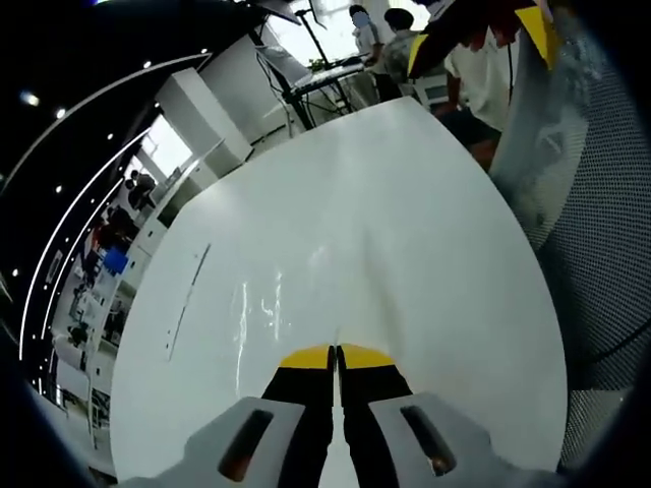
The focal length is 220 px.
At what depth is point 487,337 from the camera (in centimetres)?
13.7

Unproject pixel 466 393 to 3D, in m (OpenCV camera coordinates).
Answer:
(0.109, 0.121, 0.117)

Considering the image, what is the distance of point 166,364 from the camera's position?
29.1 cm

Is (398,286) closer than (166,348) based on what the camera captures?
Yes

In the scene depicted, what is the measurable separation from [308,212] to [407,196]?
0.164m

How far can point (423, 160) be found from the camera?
0.311m

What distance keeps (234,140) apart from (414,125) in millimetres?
4423

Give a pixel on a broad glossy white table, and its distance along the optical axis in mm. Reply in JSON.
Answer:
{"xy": [407, 224], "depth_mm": 251}

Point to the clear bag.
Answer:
(259,305)

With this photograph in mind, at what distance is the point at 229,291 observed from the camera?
330 mm

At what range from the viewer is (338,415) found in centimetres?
15.2

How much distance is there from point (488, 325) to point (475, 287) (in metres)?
0.041

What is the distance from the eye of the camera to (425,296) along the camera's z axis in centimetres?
19.0

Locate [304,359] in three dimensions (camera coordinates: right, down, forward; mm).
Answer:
(-12, 52, 88)

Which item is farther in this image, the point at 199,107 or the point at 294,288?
the point at 199,107

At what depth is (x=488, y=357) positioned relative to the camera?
126mm

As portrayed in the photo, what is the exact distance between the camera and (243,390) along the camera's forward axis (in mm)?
203

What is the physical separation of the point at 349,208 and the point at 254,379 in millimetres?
267

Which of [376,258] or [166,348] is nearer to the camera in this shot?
[376,258]
